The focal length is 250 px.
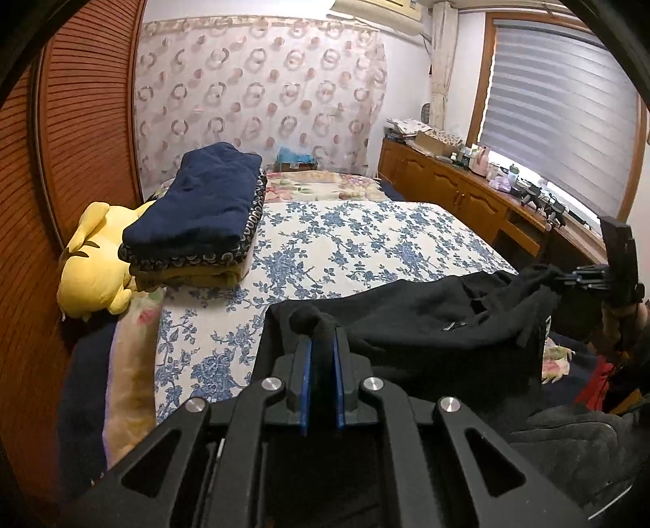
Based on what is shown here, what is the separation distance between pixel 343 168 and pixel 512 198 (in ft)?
5.031

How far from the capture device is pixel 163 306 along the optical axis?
0.927 feet

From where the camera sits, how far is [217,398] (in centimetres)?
20.6

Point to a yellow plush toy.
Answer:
[89,260]

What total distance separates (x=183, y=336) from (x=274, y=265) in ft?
0.562

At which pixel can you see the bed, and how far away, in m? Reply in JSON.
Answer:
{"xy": [345, 244], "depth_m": 0.440}

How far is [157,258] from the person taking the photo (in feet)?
0.891

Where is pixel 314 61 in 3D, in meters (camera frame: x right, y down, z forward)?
(-0.065, -1.742, 1.559)

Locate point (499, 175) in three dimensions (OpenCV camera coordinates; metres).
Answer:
(1.312, -0.698, 1.410)

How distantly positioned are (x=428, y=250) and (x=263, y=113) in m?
1.943

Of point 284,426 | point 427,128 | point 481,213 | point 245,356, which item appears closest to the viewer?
point 284,426

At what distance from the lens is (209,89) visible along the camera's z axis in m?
1.459

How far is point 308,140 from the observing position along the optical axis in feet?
6.608

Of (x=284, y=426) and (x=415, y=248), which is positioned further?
(x=415, y=248)

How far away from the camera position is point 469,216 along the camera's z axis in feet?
4.697

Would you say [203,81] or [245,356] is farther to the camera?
[203,81]

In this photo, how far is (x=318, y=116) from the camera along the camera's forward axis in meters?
1.902

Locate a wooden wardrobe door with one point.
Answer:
[81,122]

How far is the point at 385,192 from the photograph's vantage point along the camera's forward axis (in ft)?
4.844

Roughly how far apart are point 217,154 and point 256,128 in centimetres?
175.6

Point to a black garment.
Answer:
[427, 317]
